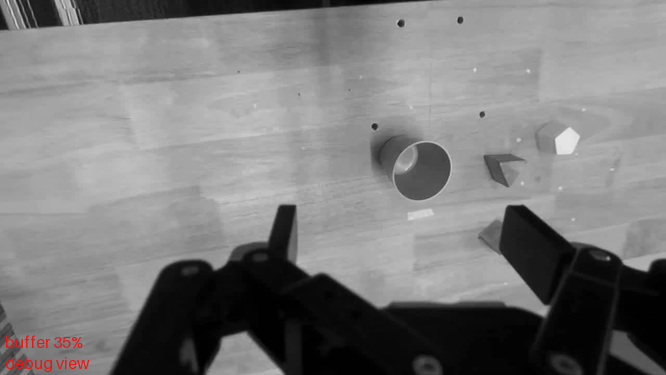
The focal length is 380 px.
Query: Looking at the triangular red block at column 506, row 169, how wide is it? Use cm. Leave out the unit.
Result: 5.6
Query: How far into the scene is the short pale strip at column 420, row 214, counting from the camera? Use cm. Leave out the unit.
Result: 56.6
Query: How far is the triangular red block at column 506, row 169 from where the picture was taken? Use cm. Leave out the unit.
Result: 52.7
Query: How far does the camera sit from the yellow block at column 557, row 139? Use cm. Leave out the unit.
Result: 53.2
